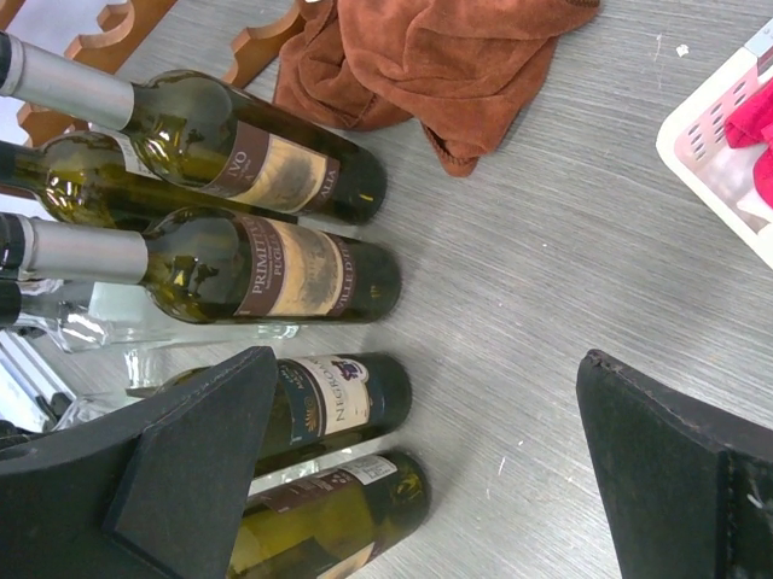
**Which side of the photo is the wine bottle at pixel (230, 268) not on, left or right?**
Right.

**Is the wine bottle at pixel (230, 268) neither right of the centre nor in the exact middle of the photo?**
Yes.

